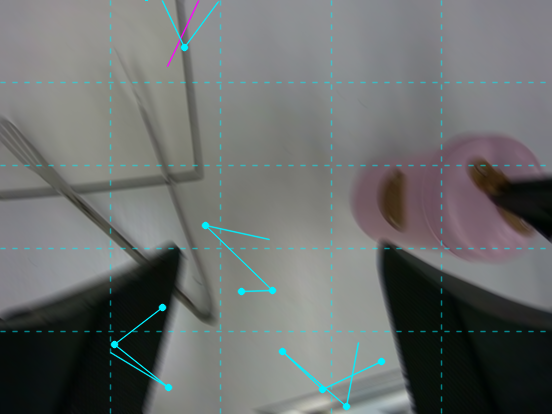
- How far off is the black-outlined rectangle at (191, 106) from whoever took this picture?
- 36.4 centimeters
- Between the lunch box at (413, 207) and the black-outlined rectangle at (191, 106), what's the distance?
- 24.9 centimeters
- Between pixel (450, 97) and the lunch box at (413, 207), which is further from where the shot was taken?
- pixel (450, 97)
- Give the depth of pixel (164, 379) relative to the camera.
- 35.6 centimeters
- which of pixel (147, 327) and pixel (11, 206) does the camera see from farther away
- pixel (11, 206)
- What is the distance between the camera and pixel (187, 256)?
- 36.3 centimeters
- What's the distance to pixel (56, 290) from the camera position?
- 33.1 centimeters
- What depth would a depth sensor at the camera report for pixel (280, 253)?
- 39.0 centimeters
